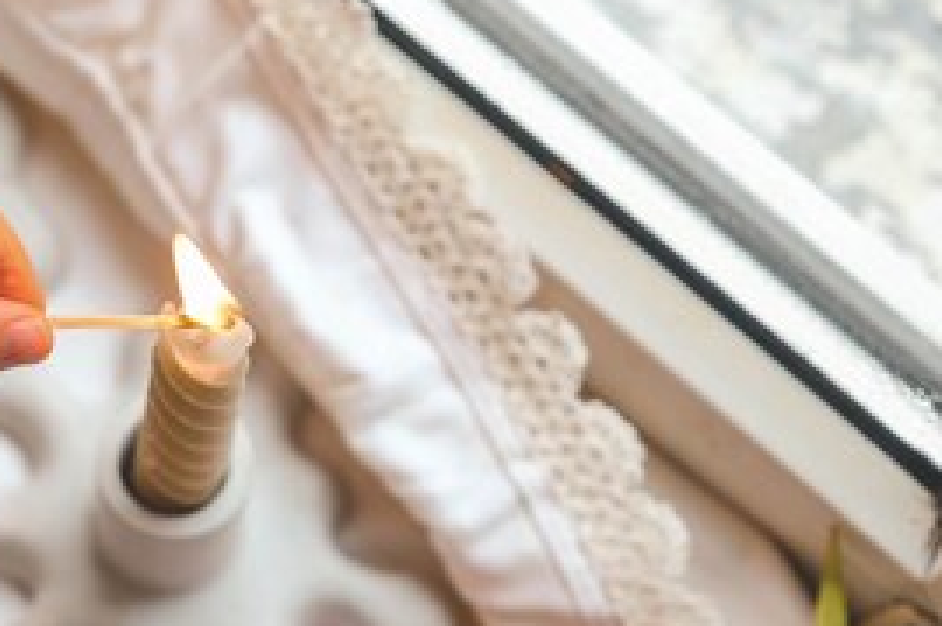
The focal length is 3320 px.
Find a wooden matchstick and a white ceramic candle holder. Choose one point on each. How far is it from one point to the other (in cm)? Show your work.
Wooden matchstick: pixel (124, 319), depth ≈ 60.0 cm
White ceramic candle holder: pixel (169, 582), depth ≈ 71.6 cm
Difference across the image ≈ 4.5 cm
Depth difference = 71.6 − 60.0 = 11.6 cm
Total distance = √(difference across the image² + depth difference²) = √(4.5² + 11.6²) = 12.4 cm
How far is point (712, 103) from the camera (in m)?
0.711
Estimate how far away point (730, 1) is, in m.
0.708
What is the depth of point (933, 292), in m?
0.696
